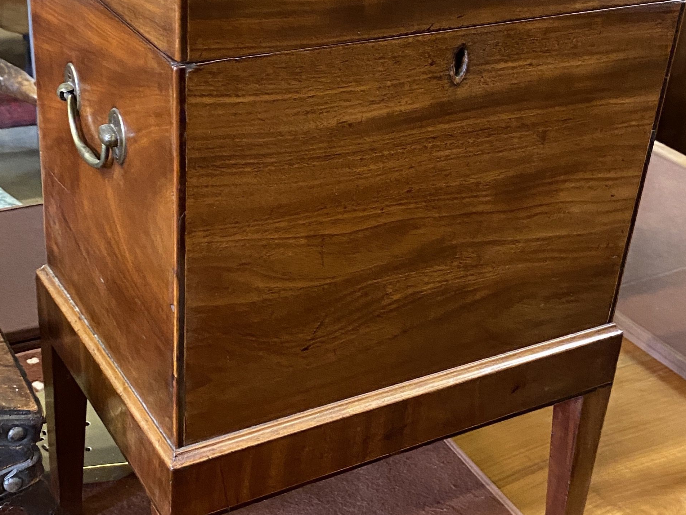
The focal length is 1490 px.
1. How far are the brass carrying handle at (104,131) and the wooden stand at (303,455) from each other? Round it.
Approx. 0.3 metres
